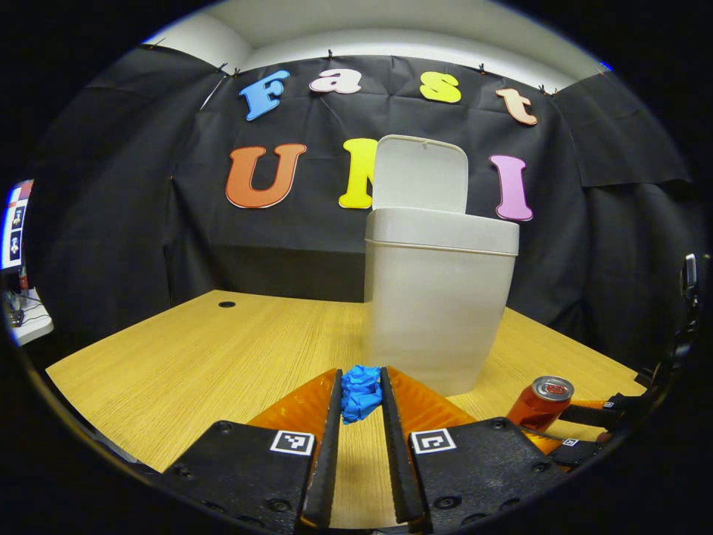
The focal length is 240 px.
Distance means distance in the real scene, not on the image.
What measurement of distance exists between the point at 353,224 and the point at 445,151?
16.14 inches

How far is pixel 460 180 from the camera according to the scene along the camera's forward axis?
395 millimetres

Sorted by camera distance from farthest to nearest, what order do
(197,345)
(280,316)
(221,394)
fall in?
(280,316) → (197,345) → (221,394)

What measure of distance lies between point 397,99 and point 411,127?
16.7 cm

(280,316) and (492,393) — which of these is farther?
(280,316)

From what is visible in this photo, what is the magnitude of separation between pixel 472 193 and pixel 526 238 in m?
0.276

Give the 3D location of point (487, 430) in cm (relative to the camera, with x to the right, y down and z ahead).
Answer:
(5.0, 7.0, 5.9)

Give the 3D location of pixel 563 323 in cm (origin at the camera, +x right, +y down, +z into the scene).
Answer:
(86.9, 26.1, 68.9)

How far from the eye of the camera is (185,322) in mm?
438

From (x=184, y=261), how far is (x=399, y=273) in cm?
87.0

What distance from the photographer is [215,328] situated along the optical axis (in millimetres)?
439

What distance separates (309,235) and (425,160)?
0.463 meters

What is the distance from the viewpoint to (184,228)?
717mm

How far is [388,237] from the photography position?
9.00 inches

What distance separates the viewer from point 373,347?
0.257m

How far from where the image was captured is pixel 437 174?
1.290 feet

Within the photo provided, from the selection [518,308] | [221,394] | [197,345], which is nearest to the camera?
[221,394]

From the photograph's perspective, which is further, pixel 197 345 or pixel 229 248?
pixel 229 248

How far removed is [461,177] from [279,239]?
0.576 meters

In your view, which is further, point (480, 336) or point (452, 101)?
point (452, 101)

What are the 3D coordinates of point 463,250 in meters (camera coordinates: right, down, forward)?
(0.109, -0.020, 0.225)

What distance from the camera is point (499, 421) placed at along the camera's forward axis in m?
0.063

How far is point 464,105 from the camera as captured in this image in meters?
0.666
